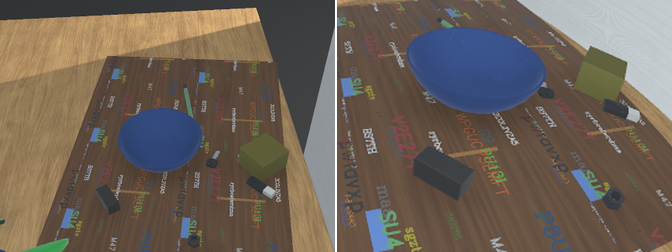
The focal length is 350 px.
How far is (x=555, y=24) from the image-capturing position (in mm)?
972

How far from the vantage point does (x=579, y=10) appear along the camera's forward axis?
34.88 inches

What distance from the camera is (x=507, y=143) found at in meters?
0.363

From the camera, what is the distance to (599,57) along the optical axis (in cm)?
47.4
